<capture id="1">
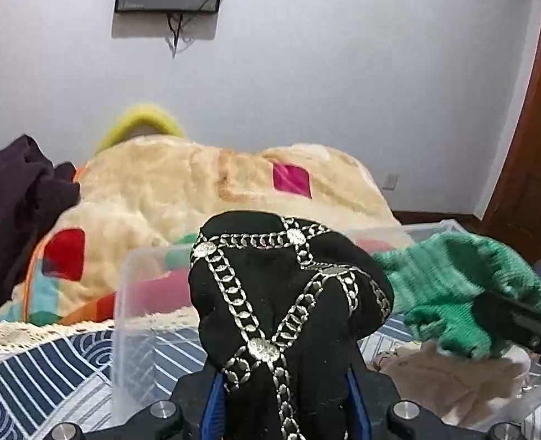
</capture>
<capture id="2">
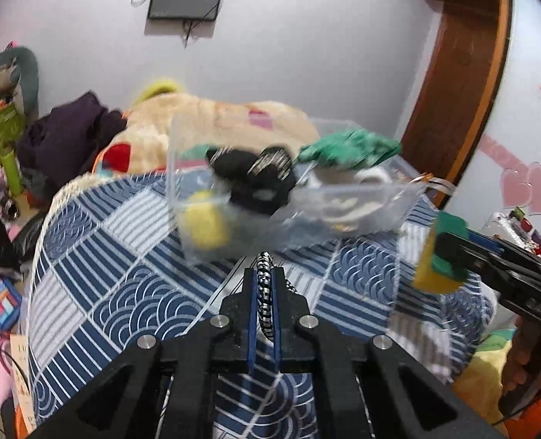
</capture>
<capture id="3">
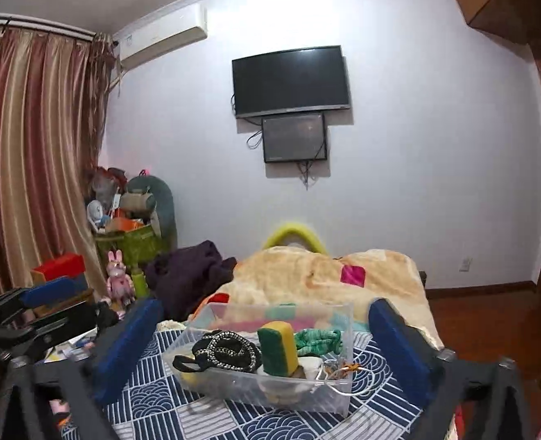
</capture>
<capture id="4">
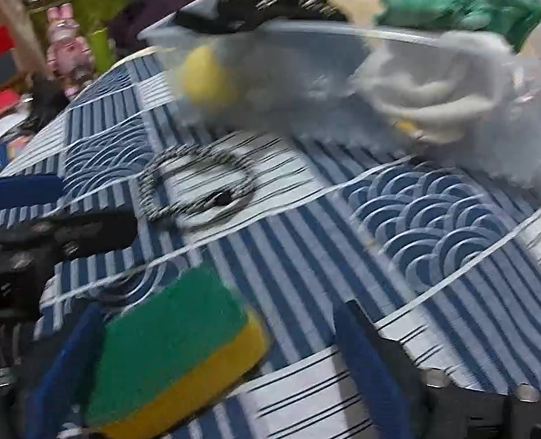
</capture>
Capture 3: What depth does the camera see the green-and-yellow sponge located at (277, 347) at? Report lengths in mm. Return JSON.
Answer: {"estimate_mm": 254}
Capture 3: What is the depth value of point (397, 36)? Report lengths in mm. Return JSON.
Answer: {"estimate_mm": 1220}
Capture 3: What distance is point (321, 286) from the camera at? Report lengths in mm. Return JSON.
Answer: {"estimate_mm": 774}
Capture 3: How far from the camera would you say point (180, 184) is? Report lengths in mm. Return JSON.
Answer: {"estimate_mm": 1840}
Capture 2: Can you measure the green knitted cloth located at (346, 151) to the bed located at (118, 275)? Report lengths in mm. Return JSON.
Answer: {"estimate_mm": 239}
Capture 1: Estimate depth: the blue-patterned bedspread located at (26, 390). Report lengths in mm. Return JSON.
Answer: {"estimate_mm": 174}
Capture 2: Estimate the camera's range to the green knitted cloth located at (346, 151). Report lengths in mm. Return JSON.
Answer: {"estimate_mm": 215}
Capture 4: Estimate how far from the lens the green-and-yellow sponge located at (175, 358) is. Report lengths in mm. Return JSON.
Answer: {"estimate_mm": 94}
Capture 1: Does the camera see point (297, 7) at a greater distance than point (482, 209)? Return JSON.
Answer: {"estimate": false}
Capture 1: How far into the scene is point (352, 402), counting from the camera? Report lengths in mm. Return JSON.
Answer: {"estimate_mm": 81}
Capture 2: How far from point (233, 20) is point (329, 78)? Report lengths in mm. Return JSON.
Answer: {"estimate_mm": 826}
